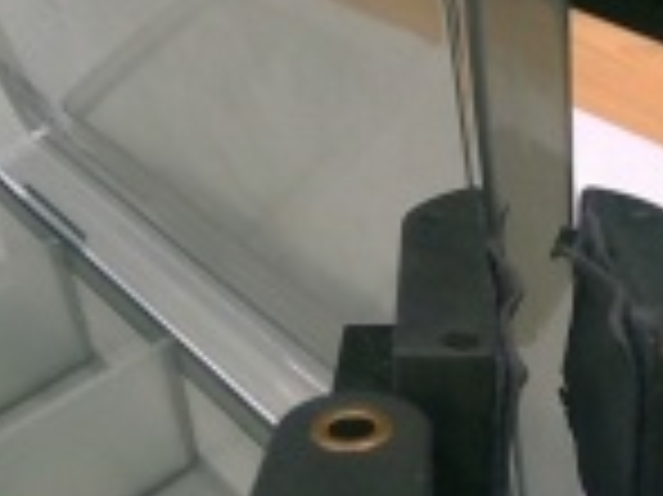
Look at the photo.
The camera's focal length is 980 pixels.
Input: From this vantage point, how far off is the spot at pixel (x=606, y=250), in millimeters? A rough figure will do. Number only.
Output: 90
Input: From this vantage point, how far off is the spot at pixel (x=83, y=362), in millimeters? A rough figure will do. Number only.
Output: 269
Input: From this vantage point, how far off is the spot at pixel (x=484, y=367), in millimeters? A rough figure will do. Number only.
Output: 73
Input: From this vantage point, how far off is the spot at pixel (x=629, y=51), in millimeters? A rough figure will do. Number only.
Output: 428
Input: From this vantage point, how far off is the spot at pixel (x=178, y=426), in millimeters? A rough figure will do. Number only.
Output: 229
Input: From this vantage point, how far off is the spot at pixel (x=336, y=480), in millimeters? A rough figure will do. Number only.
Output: 63
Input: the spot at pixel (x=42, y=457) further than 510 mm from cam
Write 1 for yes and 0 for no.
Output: 0
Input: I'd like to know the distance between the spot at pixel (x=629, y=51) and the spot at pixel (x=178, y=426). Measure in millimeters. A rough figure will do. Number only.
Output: 291
